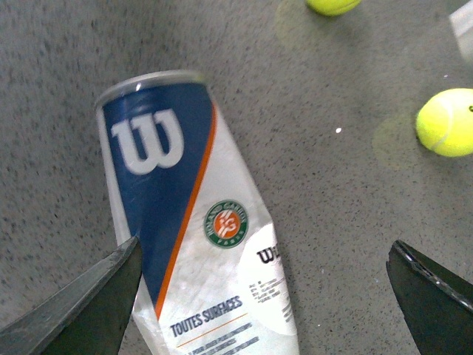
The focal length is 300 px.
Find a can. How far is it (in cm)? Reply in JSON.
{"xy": [212, 296], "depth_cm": 15.3}
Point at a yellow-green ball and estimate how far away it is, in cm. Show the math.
Pixel: (444, 123)
Endpoints: (444, 91), (444, 155)
Size in the image = 155 - 91 = 64 px
Physical size: about 6.6 cm
Depth = focal length * physical size / size in the image = 300 * 6.6 / 64 = 30.9 cm
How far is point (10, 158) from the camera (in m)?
0.185
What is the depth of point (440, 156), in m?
0.338
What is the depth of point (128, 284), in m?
0.088
